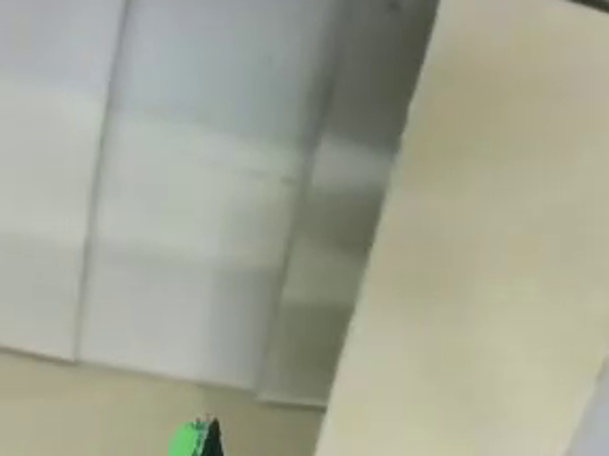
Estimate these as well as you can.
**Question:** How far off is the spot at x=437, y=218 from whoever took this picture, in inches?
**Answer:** 9.2 inches

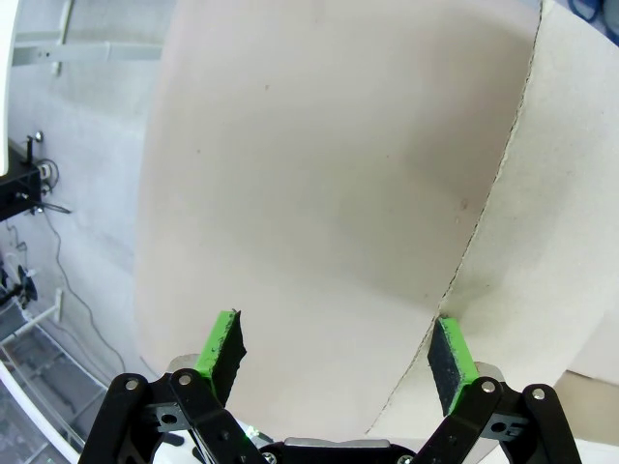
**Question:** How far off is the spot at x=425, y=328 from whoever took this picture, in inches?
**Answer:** 12.5 inches

